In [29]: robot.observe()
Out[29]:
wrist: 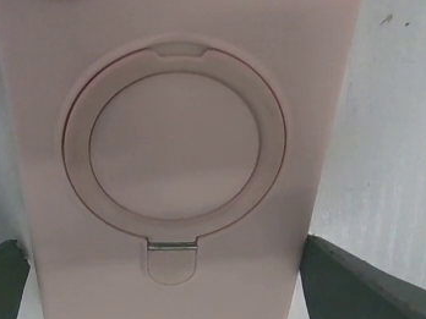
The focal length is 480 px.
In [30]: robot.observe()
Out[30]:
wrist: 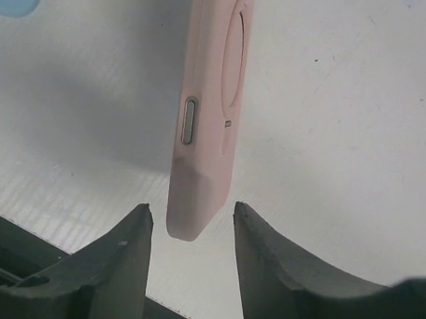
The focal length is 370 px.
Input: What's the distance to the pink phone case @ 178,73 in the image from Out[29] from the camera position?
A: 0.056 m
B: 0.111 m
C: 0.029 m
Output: B
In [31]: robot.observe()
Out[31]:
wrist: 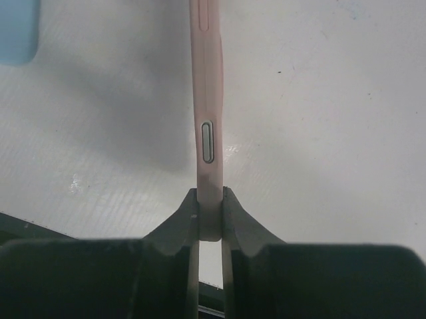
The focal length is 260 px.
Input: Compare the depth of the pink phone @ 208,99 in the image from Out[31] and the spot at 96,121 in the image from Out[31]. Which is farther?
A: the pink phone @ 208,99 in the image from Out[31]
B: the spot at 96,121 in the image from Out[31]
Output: B
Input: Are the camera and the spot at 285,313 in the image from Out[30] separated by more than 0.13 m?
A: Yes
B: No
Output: B
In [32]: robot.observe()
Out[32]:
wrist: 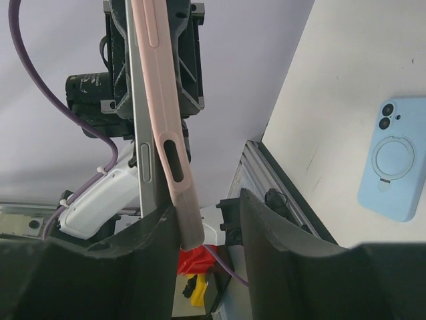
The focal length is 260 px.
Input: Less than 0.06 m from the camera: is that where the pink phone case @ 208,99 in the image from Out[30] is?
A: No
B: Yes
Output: A
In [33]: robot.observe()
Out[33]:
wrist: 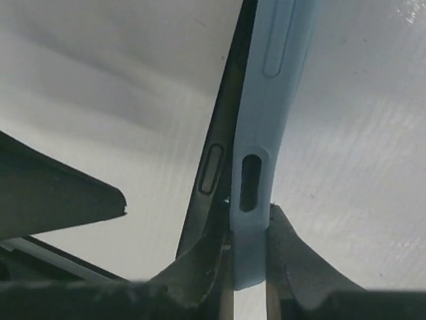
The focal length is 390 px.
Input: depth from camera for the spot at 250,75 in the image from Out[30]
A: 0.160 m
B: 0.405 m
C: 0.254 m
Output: C
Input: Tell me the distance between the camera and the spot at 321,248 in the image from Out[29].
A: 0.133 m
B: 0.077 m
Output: A
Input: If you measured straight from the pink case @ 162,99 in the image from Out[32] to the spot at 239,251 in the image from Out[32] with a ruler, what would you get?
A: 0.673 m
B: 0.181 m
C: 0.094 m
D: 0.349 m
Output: A
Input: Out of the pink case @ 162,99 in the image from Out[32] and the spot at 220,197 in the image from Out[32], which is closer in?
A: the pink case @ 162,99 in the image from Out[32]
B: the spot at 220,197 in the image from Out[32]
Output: A
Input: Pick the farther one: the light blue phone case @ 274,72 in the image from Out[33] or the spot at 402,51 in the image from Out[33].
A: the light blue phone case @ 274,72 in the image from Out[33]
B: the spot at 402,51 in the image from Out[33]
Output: B
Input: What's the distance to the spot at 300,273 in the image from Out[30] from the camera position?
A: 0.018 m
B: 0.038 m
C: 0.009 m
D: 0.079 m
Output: D
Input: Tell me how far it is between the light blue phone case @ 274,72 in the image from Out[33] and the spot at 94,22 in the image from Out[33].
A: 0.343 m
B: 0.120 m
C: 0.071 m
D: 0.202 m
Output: B
